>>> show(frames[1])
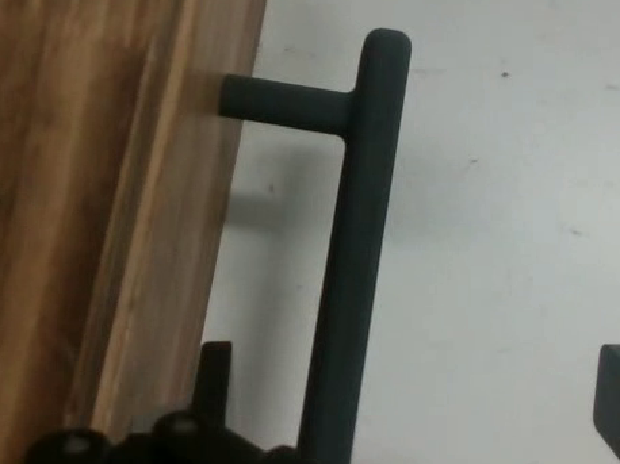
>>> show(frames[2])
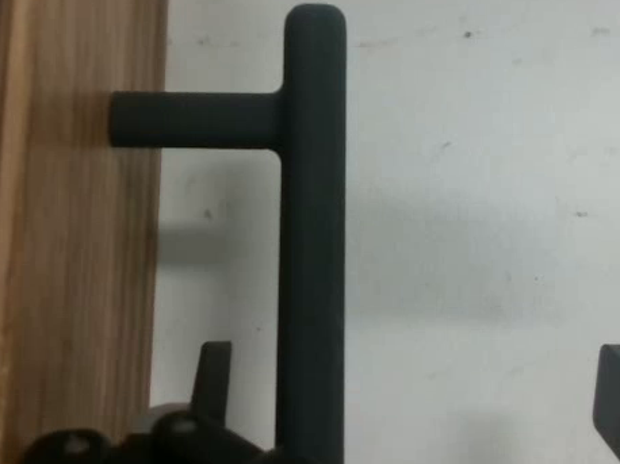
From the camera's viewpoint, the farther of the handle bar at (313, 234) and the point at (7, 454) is the handle bar at (313, 234).
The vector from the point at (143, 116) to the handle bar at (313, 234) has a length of 51 millimetres.
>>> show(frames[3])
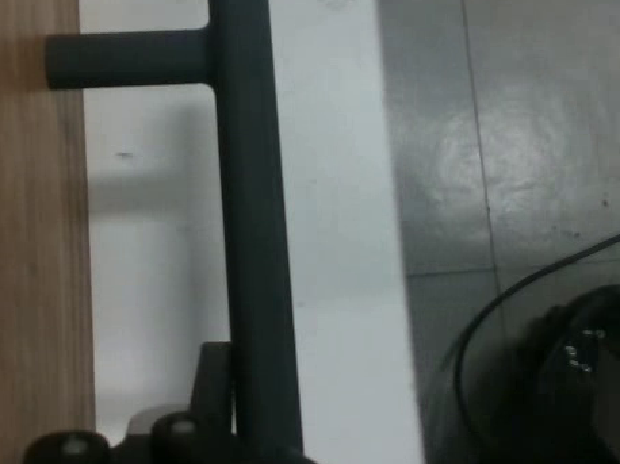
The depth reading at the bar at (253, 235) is 176 millimetres.
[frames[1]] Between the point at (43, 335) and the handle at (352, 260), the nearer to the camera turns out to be the point at (43, 335).
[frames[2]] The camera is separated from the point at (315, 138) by 188 millimetres.
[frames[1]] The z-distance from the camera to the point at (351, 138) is 249 millimetres.
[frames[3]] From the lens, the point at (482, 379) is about 940 millimetres away.
